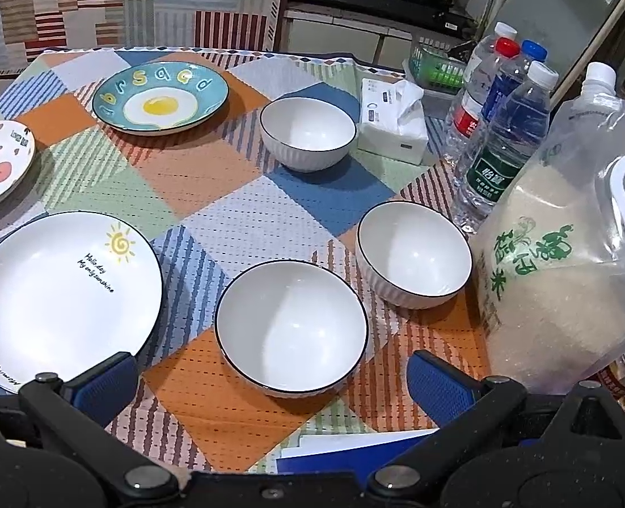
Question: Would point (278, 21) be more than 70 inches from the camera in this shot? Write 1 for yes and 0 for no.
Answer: 0

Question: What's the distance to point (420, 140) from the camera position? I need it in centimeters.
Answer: 54.2 centimeters

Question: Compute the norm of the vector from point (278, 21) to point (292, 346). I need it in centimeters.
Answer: 129.2 centimeters

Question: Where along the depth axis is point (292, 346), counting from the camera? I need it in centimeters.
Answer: 36.2 centimeters

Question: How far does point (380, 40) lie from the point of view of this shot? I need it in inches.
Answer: 53.9 inches

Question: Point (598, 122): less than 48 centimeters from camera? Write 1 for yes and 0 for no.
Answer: 1

